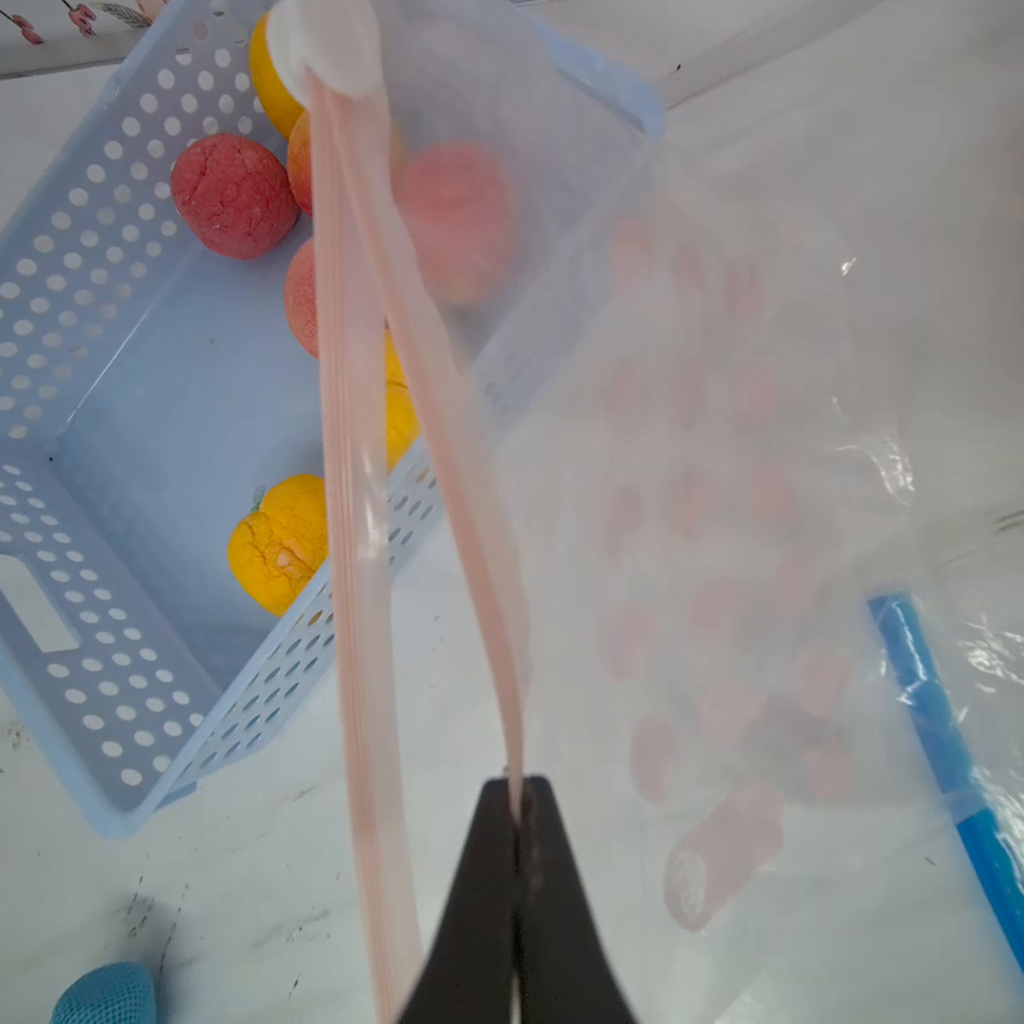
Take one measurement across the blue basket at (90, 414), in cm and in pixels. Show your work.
Physical size: about 29.7 cm
Edges: (74, 135), (117, 836)
Apparent size = sqrt((117 - 74)^2 + (836 - 135)^2) = 702 px
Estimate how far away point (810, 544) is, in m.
0.250
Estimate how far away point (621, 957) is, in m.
0.240
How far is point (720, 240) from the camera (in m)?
0.281
